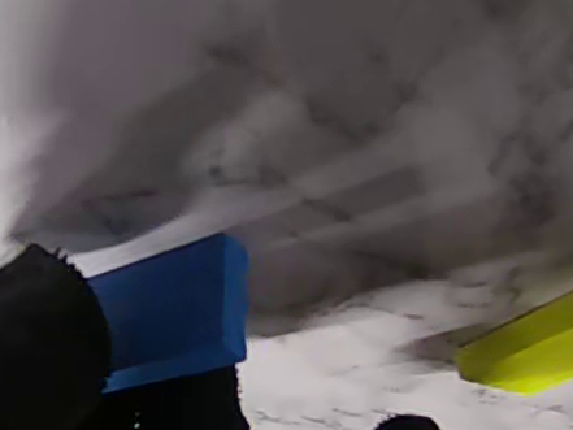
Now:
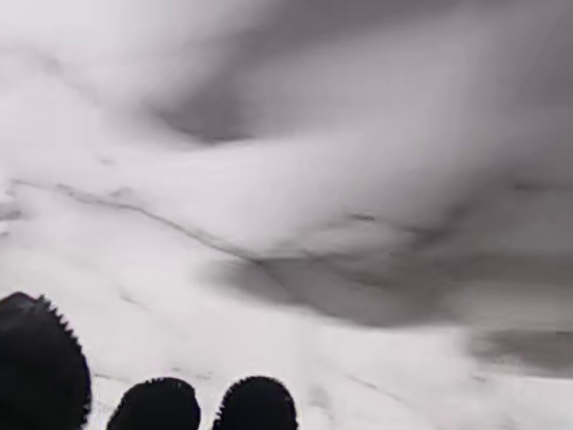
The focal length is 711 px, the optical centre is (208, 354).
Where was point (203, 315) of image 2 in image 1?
out of view
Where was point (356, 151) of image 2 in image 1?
out of view
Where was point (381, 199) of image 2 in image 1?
out of view
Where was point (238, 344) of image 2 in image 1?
out of view
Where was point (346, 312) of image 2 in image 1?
hidden
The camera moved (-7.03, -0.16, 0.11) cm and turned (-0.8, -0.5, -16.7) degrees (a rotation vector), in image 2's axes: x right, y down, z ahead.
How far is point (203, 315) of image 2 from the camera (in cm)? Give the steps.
Match in image 1: out of view, so can't triangulate
Depth: about 18.7 cm
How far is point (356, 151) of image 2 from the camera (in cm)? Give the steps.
Match in image 1: out of view, so can't triangulate
Depth: about 11.4 cm
